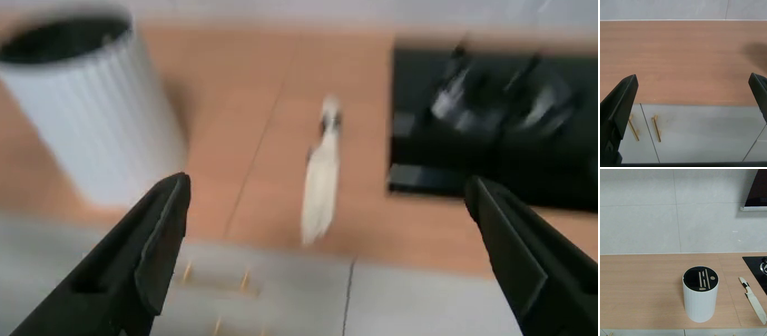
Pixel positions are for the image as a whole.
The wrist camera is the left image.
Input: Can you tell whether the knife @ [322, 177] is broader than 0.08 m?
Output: nope
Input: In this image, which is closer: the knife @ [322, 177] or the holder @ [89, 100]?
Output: holder
